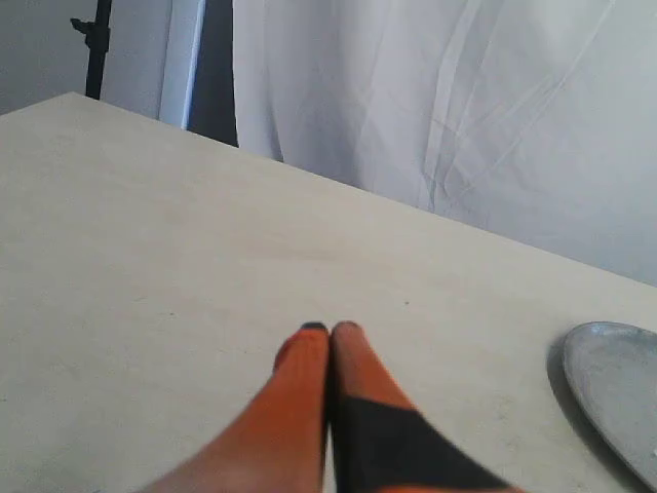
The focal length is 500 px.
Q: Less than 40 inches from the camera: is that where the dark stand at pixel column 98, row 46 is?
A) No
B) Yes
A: B
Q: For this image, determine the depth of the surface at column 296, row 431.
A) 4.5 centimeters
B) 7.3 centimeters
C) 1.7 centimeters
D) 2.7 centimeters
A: B
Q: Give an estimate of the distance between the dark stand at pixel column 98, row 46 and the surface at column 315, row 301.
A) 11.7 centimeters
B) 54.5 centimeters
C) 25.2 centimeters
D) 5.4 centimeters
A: B
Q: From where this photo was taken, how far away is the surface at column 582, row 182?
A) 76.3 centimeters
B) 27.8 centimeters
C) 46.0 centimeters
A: A
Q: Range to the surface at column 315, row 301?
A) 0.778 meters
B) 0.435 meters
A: B
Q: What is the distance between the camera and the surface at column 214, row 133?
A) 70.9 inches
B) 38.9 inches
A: B
